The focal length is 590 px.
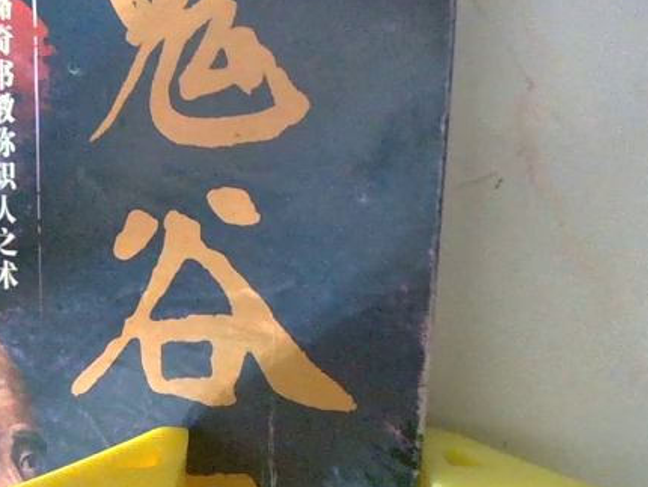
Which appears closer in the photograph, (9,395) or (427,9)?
(427,9)

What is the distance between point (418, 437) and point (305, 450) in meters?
0.017

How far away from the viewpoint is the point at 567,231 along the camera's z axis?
0.259 feet

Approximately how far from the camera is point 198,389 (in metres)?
0.090

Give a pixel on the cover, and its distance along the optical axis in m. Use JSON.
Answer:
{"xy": [207, 159], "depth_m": 0.087}

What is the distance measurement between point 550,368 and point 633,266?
0.017m

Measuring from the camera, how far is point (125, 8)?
89 mm

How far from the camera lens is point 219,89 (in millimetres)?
86

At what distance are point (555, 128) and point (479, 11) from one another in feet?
0.061

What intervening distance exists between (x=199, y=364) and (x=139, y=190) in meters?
0.028

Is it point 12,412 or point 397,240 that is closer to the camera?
point 397,240

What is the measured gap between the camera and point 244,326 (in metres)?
0.087

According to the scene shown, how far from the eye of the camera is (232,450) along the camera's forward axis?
0.089 m

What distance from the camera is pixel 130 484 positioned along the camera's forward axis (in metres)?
0.071

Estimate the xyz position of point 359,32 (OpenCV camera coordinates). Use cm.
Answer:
(0.5, -2.8, 7.9)

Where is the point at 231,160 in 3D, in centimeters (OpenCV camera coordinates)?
(-1.4, -1.2, 8.6)

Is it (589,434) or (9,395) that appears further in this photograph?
(9,395)

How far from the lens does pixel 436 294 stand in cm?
8.5
